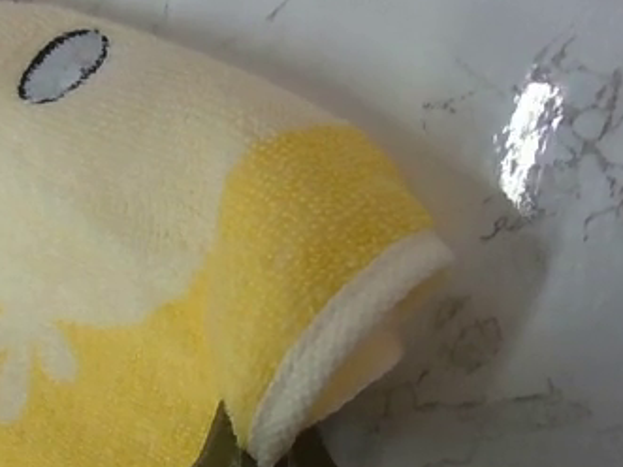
The surface at (132, 177) — depth (millimetres)? Digits only.

138

The surface at (157, 74) — depth (millimetres)? Digits only.

141

The surface at (132, 373) — depth (millimetres)? Digits only.

160

The surface at (456, 341) — depth (millimetres)? Digits only.

126

The surface at (243, 49) — depth (millimetres)? Digits only.

146

